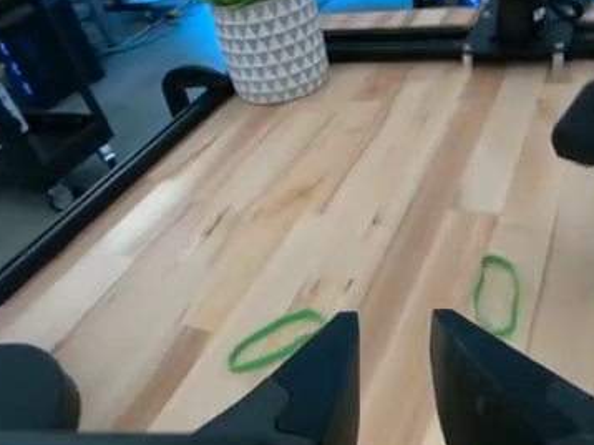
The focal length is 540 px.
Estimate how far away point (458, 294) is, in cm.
39.5
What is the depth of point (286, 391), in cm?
7.1
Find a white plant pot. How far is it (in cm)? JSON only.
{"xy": [271, 37], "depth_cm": 64.6}
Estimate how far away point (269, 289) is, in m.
0.438
